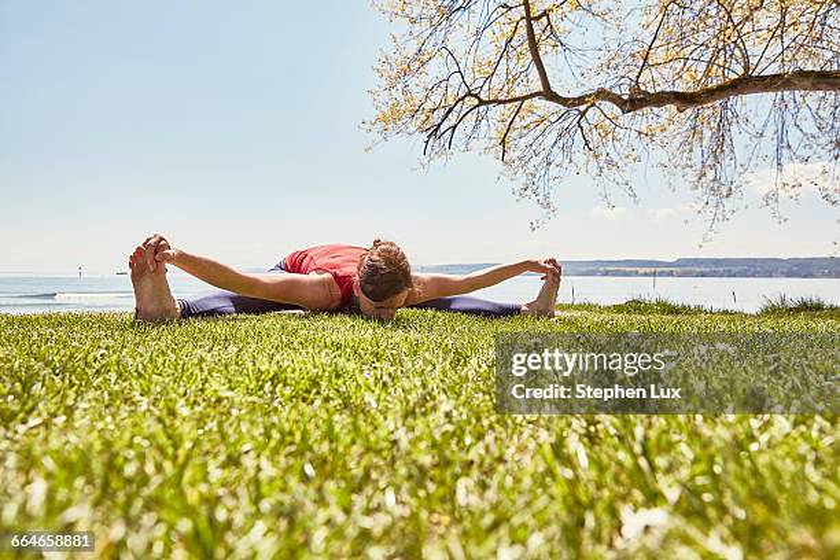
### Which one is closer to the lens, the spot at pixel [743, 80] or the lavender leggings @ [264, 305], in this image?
The lavender leggings @ [264, 305].

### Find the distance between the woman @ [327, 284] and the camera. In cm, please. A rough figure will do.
Around 218 centimetres.

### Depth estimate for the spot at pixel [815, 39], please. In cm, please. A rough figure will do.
Around 296 centimetres.

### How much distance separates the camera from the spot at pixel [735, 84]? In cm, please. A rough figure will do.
Around 332 centimetres.

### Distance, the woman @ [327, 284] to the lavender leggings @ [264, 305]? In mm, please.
Around 268 millimetres.

